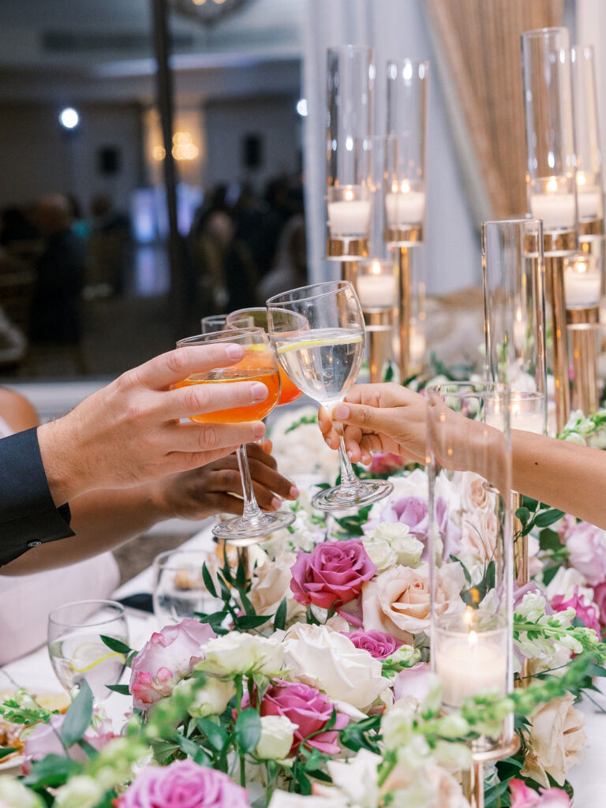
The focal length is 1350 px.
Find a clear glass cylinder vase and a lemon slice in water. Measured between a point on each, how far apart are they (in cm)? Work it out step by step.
Clear glass cylinder vase: at (472, 547), depth ~ 86.5 cm
Lemon slice in water: at (321, 342), depth ~ 111.4 cm
Offset in the image plane ~ 17.1 cm
Depth offset = 111.4 - 86.5 = 24.9 cm
Total distance = sqrt(offset in the image plane**2 + depth offset**2) = sqrt(17.1**2 + 24.9**2) = 30.2 cm
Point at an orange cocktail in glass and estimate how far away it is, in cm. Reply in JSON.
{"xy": [252, 412], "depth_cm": 111.1}
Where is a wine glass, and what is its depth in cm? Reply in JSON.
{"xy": [325, 366], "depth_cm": 112.9}
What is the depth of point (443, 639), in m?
0.861
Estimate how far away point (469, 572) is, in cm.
86.4
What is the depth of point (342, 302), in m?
1.119
